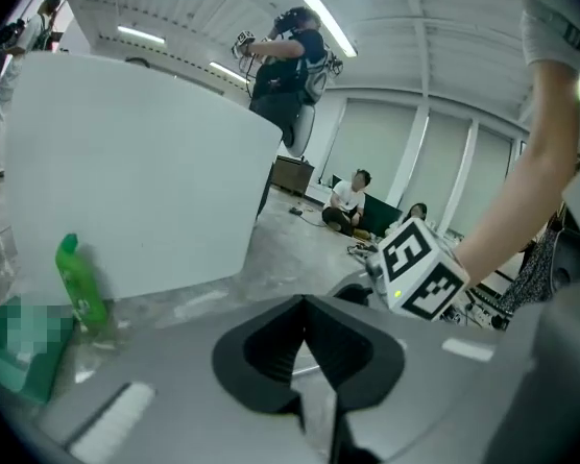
The spot at [345, 128] and the spot at [395, 174]: which is further from the camera? Tell me briefly.
=> Probably the spot at [345, 128].
Does the spot at [405, 205] lie farther from the camera than the spot at [248, 180]? Reply YES or NO.
=> YES
Could you figure out which of the spot at [172, 243] and the spot at [420, 95] is farther away? Tell me briefly.
=> The spot at [420, 95] is the farther one.
Find the depth of the spot at [342, 155]. Tell me briefly.
=> Around 2.96 meters.
